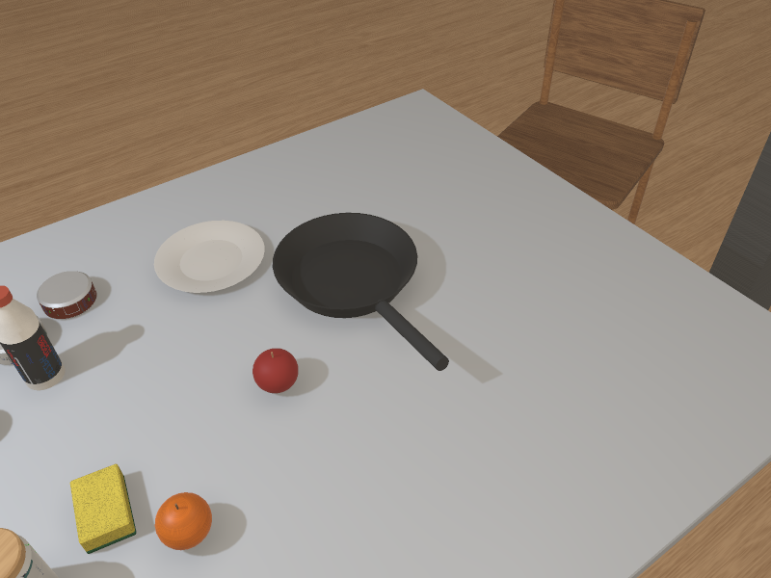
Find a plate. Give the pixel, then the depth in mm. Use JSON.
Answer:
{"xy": [209, 256], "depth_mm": 1175}

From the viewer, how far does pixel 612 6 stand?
74.61 inches

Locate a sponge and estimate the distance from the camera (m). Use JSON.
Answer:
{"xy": [102, 509], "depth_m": 0.807}

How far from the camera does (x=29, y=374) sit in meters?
0.95

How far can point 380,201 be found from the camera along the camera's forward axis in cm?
128.7

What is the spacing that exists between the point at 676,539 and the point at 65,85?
3.44 m

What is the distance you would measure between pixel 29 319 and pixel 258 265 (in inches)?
14.28

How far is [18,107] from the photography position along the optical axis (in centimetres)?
317.4

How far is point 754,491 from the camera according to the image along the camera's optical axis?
169.9 centimetres

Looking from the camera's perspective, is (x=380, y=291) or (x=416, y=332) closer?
(x=416, y=332)

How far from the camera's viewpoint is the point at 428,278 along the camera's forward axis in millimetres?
1130

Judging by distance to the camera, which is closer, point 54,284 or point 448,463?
point 448,463

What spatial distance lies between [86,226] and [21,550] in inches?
27.72

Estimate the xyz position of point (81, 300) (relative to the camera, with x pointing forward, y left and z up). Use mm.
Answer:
(1067, 486, -18)

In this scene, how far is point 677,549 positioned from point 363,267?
3.554 ft

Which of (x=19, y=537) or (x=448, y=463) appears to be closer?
(x=19, y=537)

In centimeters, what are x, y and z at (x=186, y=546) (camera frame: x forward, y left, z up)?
(77.4, 23.0, -29.9)

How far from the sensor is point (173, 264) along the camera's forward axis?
3.793ft

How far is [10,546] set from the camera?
68.8 centimetres
